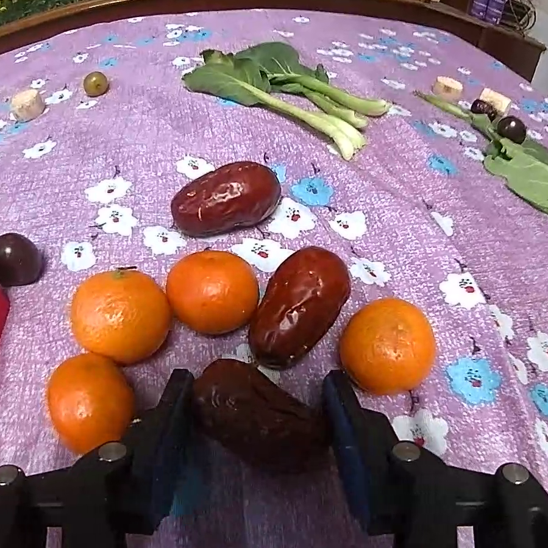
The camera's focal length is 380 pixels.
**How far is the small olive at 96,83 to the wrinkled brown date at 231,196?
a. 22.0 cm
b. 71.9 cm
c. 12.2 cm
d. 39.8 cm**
a

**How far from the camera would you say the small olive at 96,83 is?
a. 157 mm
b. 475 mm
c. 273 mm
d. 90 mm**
c

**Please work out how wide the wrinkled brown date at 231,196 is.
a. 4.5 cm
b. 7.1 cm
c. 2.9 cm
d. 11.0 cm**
c

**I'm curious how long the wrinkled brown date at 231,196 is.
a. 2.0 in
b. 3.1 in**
a

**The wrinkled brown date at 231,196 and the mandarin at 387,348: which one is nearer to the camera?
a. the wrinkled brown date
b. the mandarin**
b

